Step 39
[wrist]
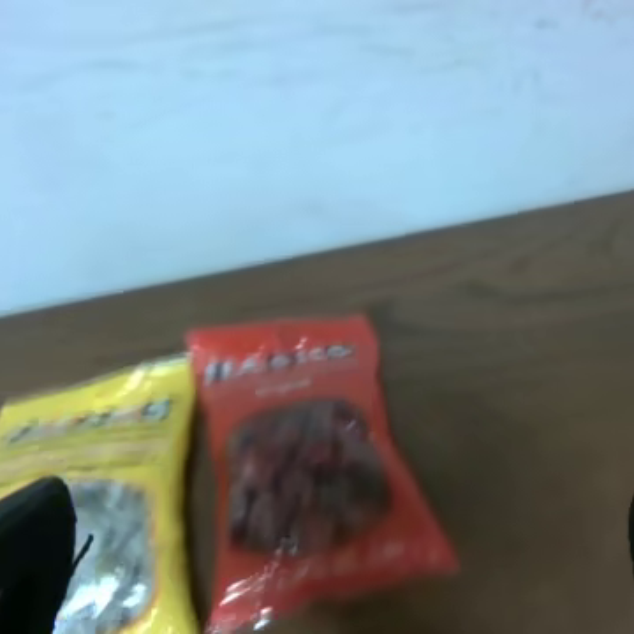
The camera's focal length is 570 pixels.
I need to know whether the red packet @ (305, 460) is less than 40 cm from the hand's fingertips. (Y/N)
Y.
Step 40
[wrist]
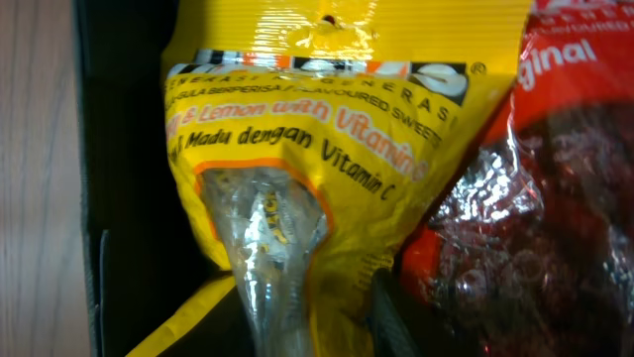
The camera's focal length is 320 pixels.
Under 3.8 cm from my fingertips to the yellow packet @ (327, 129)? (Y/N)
N.
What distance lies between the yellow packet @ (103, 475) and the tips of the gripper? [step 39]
22.6 cm.
